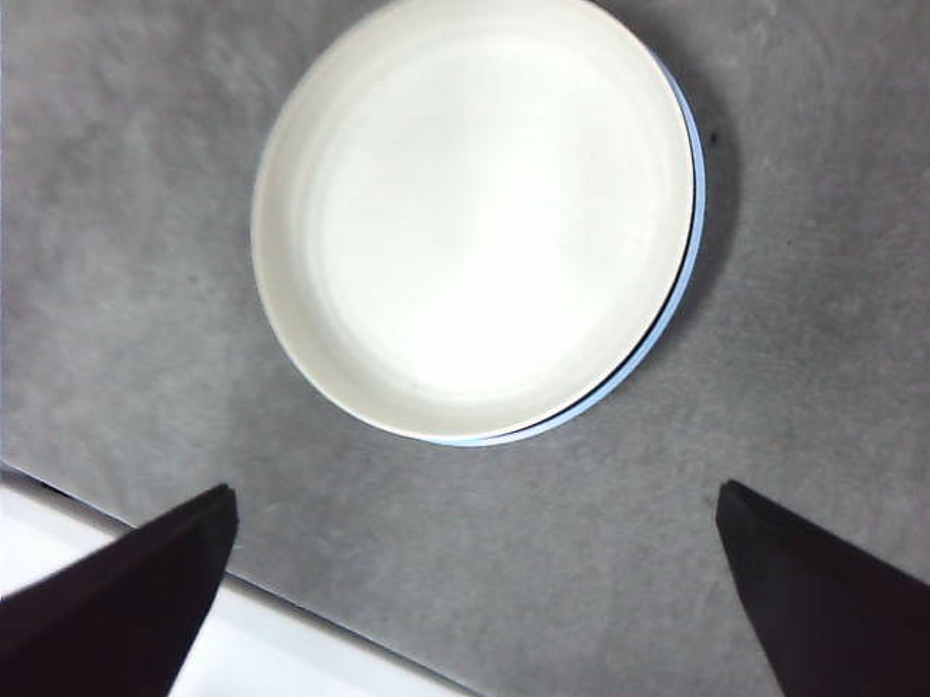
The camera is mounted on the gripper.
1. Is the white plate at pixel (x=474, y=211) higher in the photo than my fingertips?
Yes.
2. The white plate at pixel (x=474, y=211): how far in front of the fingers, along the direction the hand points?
211 mm along the approach axis.
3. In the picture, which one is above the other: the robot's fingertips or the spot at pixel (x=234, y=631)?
In the picture, the robot's fingertips are above the spot at pixel (x=234, y=631).
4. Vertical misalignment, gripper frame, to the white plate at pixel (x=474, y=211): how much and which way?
You need 20 mm up.
